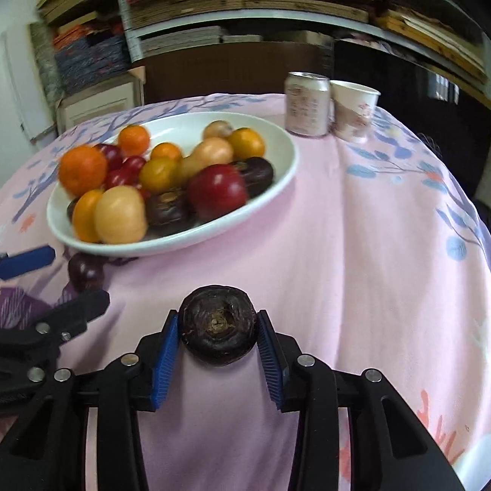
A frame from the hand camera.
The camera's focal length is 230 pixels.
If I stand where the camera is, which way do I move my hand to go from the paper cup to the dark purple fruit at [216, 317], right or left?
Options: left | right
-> left
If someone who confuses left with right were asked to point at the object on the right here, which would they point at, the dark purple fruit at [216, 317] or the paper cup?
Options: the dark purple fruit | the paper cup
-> the dark purple fruit
